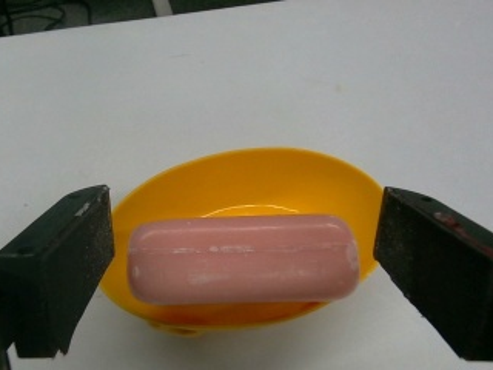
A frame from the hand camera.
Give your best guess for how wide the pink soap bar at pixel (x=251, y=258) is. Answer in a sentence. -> The breadth of the pink soap bar at pixel (x=251, y=258) is about 0.028 m.
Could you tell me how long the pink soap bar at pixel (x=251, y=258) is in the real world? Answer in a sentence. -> Measured end to end, the pink soap bar at pixel (x=251, y=258) is approximately 0.071 m.
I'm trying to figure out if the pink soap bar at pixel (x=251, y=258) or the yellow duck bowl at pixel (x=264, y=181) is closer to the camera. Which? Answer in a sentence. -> The nearer to the camera, of the pink soap bar at pixel (x=251, y=258) and the yellow duck bowl at pixel (x=264, y=181), is the pink soap bar.
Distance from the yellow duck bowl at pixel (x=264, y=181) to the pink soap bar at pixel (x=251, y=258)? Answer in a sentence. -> The straight-line distance between the pink soap bar at pixel (x=251, y=258) and the yellow duck bowl at pixel (x=264, y=181) is 0.066 m.
